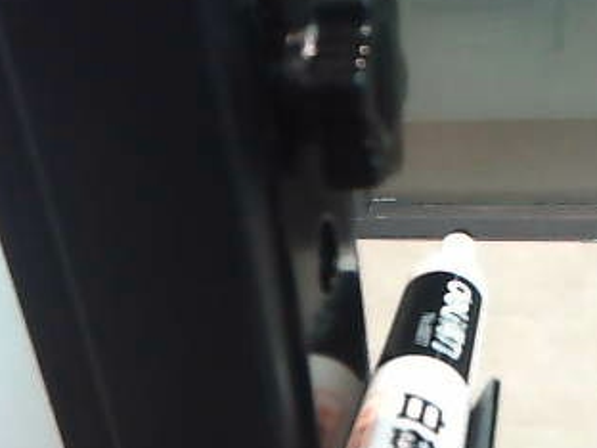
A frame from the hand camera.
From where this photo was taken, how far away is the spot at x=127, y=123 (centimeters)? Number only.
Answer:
8.1
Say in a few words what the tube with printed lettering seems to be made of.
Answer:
Probably plastic
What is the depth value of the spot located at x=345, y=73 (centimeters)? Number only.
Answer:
8.4
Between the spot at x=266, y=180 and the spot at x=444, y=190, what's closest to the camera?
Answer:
spot at x=266, y=180
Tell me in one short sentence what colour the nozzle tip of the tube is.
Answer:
The nozzle tip is white.
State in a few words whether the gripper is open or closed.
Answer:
Can't tell for sure
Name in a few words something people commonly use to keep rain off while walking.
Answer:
An umbrella
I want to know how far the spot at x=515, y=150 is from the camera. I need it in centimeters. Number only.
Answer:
177.9
